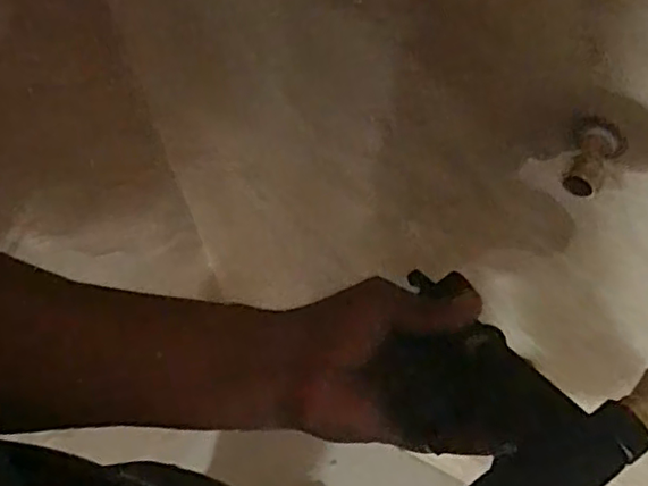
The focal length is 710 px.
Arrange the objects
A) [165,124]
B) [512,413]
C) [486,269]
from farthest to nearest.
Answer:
1. [165,124]
2. [486,269]
3. [512,413]

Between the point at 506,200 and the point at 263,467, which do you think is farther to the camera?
the point at 263,467

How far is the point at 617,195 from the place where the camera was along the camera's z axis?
0.476 meters

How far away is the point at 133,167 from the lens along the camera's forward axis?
77.9 centimetres

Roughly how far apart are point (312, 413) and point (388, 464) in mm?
972

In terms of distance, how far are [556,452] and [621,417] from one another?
3.9cm

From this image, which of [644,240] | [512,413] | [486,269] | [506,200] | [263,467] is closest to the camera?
[512,413]

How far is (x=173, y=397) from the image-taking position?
0.421 m

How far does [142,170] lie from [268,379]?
433mm

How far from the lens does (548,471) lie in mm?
378

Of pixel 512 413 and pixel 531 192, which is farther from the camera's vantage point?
pixel 531 192

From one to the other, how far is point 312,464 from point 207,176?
758 millimetres

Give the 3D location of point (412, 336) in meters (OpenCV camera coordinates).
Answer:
(0.053, 0.056, 0.423)

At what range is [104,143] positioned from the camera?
73.1 centimetres

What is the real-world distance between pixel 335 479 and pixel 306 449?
7.8 cm

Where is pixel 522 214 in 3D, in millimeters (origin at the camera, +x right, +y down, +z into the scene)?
(156, -23, 556)

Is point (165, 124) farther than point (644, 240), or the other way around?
point (165, 124)

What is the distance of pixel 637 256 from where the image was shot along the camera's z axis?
52.1 centimetres

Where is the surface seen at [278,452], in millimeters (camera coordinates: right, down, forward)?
(-87, 403, 1379)

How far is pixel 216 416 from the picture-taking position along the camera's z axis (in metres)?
0.419

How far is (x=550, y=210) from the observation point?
1.739 feet

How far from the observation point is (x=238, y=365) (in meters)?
0.427

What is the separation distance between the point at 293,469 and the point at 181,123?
84.5 centimetres
